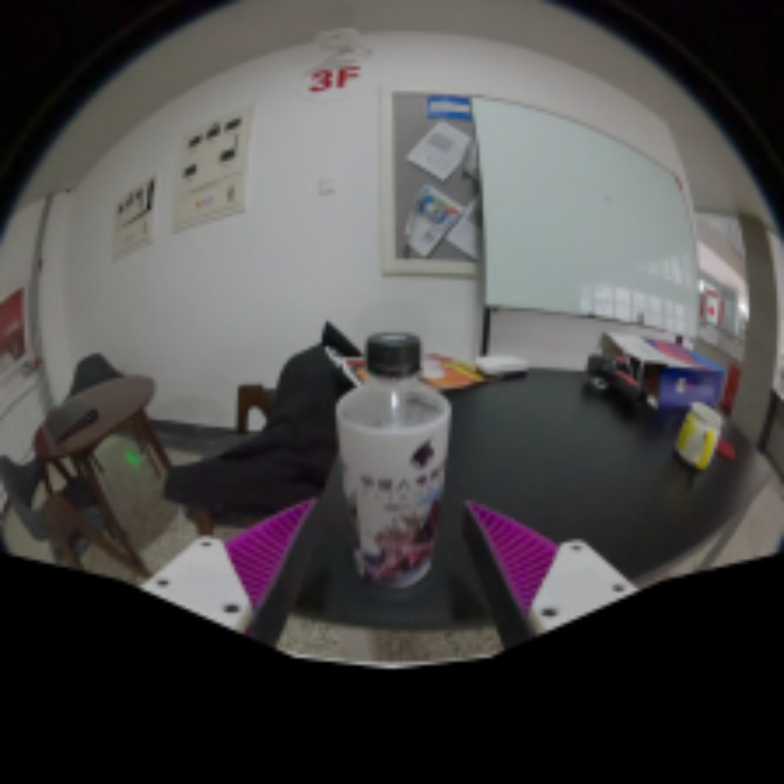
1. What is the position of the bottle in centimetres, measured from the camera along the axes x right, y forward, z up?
(0.1, 14.8, -2.0)
